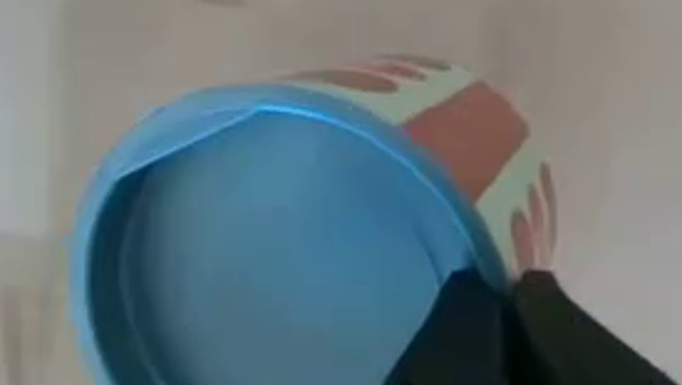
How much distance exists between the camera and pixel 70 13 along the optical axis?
278mm

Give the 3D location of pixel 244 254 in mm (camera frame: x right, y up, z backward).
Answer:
(-15, -10, -130)

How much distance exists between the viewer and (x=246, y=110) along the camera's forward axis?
110 mm

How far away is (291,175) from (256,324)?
2.5 cm

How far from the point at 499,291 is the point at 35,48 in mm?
233

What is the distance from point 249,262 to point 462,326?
0.05 meters

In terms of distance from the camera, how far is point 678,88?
0.24 m

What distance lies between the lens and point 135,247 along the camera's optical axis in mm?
131

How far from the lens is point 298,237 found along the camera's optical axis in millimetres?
127

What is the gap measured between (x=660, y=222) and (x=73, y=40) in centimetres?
20.6

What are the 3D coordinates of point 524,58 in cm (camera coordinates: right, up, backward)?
(5.8, 4.2, -24.9)

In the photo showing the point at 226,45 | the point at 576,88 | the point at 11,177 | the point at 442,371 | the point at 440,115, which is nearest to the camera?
the point at 442,371

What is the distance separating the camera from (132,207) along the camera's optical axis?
129 mm

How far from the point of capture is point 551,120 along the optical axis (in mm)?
253

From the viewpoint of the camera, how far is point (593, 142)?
0.827ft

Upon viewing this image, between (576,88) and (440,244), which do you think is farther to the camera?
(576,88)

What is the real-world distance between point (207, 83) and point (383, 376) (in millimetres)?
169

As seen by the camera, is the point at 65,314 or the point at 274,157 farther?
the point at 65,314

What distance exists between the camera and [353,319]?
5.02 inches

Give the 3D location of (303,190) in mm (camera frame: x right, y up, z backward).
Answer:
(-5, 0, -126)

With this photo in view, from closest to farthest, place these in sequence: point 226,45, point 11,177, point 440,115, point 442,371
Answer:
point 442,371, point 440,115, point 226,45, point 11,177

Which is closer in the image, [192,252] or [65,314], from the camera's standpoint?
[192,252]

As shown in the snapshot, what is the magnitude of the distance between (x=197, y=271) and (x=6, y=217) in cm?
20.3
